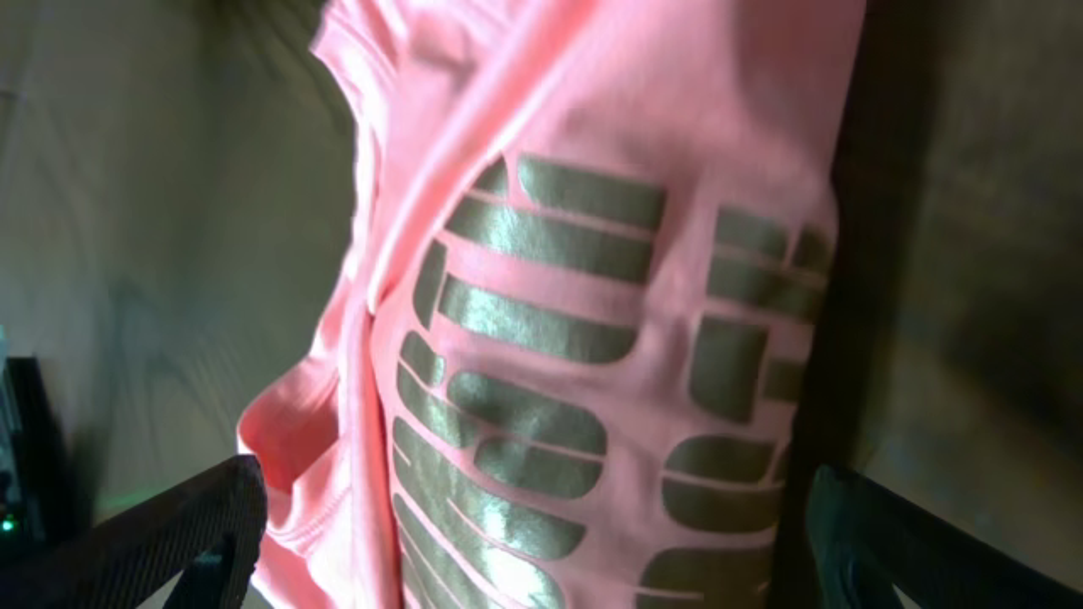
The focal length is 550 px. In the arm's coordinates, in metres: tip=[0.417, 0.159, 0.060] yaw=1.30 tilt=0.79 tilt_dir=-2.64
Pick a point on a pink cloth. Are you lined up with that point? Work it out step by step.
Pink cloth: pixel (516, 438)
Going straight down, the gripper lands at: (585, 485)
Error right in the image ≈ -0.014 m
Error up in the image ≈ 0.009 m
Image right, in the arm's axes = (cos(yaw), sin(yaw)) = (cos(1.30), sin(1.30)) = (0.267, 0.964)
Image up, in the arm's axes = (-sin(yaw), cos(yaw)) = (-0.964, 0.267)
Move = error right * image right + error up * image up = -0.014 * (0.267, 0.964) + 0.009 * (-0.964, 0.267) = (-0.012, -0.011) m
Goal = tip + move = (0.417, 0.159) + (-0.012, -0.011) = (0.405, 0.148) m
Distance to move = sqrt((-0.012)^2 + (-0.011)^2) = 0.016 m
Lined up (within 0.02 m)? 0.016 < 0.02, so yes
